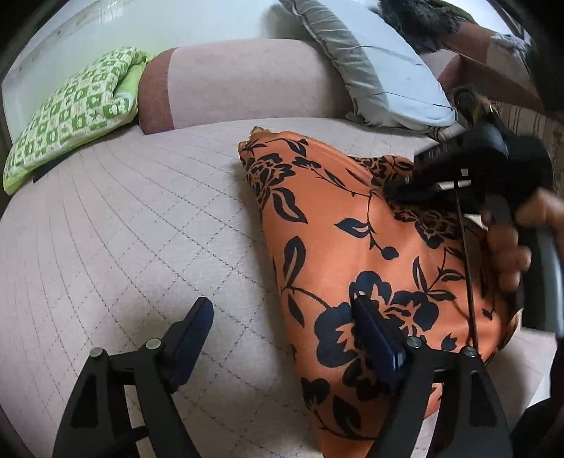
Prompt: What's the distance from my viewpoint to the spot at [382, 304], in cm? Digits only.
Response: 11.4

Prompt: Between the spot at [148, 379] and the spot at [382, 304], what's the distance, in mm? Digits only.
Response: 122

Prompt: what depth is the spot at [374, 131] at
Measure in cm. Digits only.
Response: 40.7

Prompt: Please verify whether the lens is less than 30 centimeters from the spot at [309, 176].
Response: yes

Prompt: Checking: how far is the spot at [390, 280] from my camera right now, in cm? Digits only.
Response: 12.1

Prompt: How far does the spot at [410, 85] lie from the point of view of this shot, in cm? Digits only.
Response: 33.5

